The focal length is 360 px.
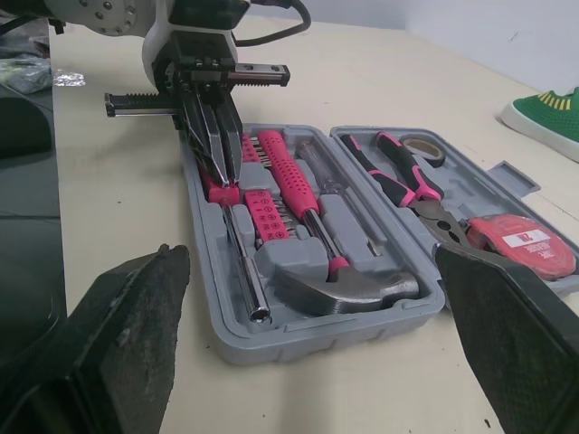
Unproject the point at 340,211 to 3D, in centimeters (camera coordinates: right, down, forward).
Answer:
(3.3, -0.6, 23.5)

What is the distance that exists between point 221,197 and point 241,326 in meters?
0.091

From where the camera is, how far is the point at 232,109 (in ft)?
0.781

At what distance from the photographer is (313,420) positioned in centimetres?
14.7

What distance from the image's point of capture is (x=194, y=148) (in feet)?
0.755

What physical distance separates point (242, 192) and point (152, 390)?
16.9 centimetres

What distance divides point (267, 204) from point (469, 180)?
0.612 feet

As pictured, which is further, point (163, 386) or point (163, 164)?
point (163, 164)

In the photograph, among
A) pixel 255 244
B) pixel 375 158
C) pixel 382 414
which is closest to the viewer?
pixel 382 414

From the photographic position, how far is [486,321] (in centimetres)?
7.6

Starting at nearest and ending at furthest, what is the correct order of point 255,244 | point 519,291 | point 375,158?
point 519,291 < point 255,244 < point 375,158

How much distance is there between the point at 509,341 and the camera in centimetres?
6.8

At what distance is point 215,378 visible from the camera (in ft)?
0.498

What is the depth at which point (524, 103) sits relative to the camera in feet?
1.552

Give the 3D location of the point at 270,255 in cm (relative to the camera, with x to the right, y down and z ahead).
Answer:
(-1.0, 1.9, 19.1)

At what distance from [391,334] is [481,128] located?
1.248ft

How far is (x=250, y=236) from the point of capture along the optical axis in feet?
0.669

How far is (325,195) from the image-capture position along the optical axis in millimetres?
243

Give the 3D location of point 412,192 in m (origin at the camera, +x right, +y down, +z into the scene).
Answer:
(0.089, -0.020, 0.260)

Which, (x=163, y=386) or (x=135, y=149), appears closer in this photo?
(x=163, y=386)

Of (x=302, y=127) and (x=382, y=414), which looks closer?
(x=382, y=414)

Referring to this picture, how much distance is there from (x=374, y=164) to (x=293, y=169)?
81 millimetres

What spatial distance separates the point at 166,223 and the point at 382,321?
0.136m
